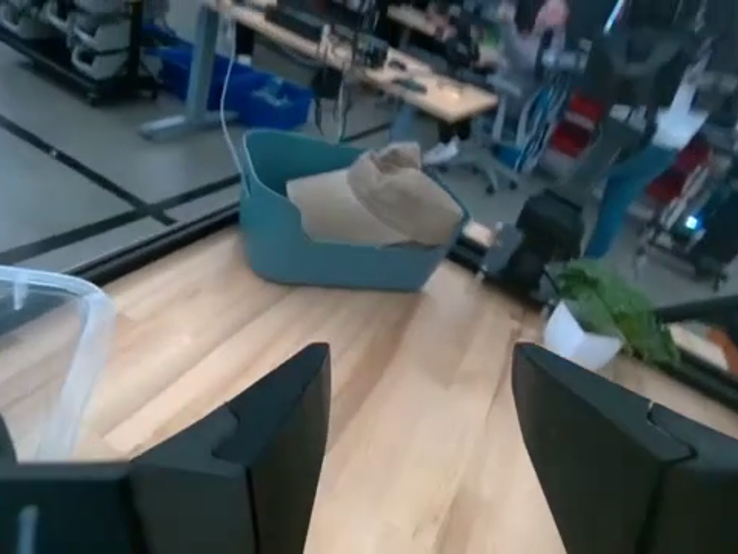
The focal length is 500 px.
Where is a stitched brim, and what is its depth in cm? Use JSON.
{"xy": [335, 217], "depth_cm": 57.6}
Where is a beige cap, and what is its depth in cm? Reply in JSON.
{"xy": [372, 202], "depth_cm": 58.9}
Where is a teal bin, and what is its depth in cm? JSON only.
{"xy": [285, 156], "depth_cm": 65.7}
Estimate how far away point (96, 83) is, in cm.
288.2
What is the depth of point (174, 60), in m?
3.173
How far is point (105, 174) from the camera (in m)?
2.308
